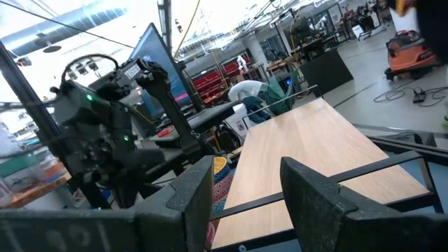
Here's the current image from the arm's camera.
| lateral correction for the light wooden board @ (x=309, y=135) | Right. |
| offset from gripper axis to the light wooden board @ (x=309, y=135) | Right 13.4 cm and down 10.0 cm. |
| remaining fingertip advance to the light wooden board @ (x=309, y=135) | 27.5 cm. |
